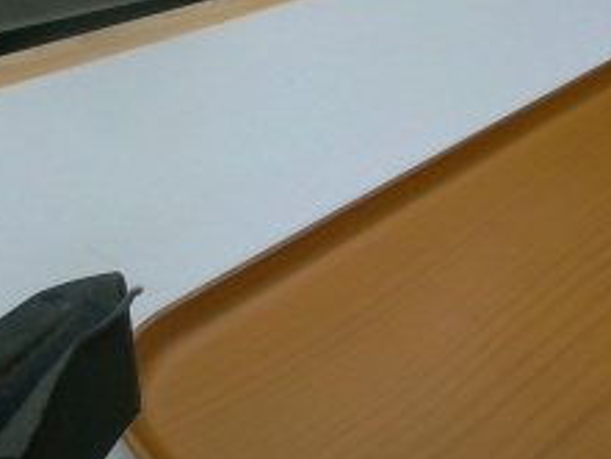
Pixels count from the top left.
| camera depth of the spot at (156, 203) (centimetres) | 27.8 |
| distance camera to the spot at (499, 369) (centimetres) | 19.4 |
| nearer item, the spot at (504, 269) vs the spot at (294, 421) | spot at (294, 421) |
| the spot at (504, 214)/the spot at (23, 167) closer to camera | spot at (504, 214) |
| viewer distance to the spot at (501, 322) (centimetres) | 20.9 |
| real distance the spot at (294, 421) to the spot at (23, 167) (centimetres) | 20.2 |
